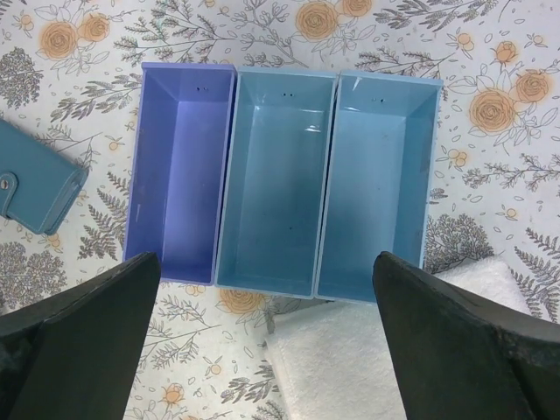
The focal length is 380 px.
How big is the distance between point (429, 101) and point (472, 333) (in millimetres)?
259

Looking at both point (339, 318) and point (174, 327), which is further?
point (174, 327)

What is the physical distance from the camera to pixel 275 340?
30.9cm

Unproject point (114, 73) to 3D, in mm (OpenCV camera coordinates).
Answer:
(-166, -136, 371)

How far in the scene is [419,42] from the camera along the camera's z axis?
0.36 m

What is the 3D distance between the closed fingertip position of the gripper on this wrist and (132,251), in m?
0.18

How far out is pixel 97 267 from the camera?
36.0 centimetres

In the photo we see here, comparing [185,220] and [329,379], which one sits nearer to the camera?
[329,379]

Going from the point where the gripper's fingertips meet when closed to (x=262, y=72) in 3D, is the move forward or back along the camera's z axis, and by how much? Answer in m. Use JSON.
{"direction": "forward", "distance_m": 0.133}

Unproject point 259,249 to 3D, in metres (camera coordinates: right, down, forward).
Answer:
(-0.020, 0.037, 0.351)

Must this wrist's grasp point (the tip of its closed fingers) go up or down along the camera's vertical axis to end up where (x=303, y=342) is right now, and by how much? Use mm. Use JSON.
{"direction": "down", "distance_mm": 88}

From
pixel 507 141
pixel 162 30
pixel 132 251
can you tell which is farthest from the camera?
pixel 162 30

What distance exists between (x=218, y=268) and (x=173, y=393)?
15.7cm

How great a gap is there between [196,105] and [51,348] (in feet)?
1.04

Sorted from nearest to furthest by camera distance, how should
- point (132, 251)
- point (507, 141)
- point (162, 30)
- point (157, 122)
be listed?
point (132, 251)
point (157, 122)
point (507, 141)
point (162, 30)

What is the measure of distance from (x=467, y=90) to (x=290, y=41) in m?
0.17

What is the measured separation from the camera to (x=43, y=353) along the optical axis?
0.07 metres

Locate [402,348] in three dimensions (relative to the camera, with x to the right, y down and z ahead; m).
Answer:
(0.038, 0.043, 0.118)

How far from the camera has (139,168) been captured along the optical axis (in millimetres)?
296

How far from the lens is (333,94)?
0.29 meters

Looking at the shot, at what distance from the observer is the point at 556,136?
343mm

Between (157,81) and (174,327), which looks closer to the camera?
(157,81)

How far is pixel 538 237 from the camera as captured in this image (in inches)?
13.31

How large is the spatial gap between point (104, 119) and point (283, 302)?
0.819 ft

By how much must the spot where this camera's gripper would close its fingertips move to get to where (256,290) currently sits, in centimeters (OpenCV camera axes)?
(-1.1, 3.9, 12.6)

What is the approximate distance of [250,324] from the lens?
1.143 feet

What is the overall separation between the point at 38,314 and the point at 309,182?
0.28 metres
